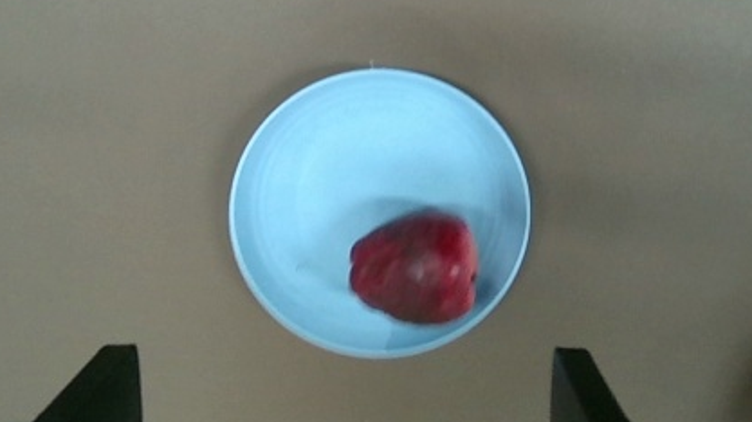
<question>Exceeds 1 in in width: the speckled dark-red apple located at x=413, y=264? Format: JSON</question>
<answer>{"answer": true}</answer>
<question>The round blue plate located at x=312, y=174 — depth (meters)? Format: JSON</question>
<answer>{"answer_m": 0.476}</answer>
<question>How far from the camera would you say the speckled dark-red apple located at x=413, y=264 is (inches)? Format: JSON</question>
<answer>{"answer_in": 17.1}</answer>
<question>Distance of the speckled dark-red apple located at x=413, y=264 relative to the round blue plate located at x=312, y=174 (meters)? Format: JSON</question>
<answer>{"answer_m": 0.096}</answer>
